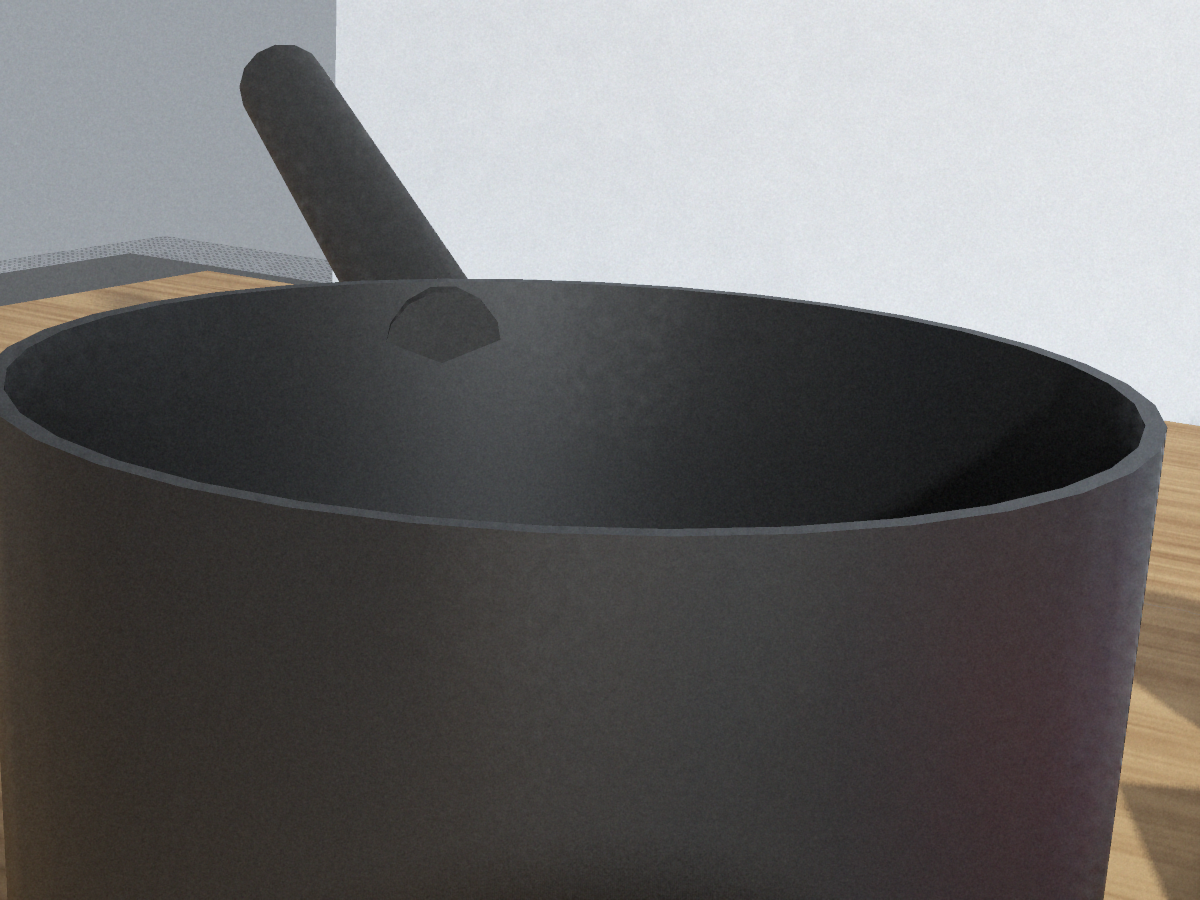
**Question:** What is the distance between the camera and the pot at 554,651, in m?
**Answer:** Close to 0.251 m.

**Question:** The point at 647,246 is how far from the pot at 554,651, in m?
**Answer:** About 0.733 m apart.

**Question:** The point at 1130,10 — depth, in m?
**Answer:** About 0.846 m from the camera.

